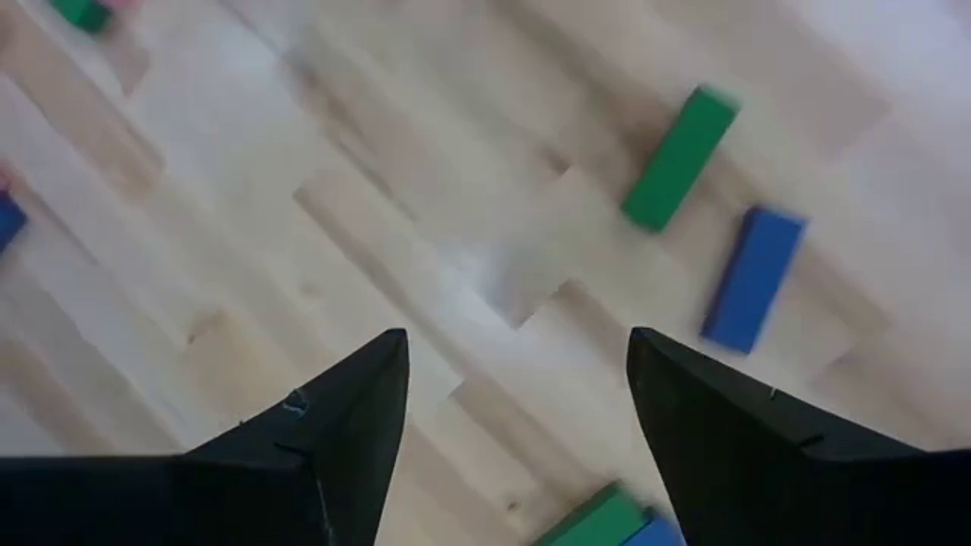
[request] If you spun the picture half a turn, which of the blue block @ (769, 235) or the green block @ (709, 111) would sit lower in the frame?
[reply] The green block
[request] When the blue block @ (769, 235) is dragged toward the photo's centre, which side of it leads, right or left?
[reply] Left
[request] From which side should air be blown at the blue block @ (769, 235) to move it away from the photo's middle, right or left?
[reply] Left
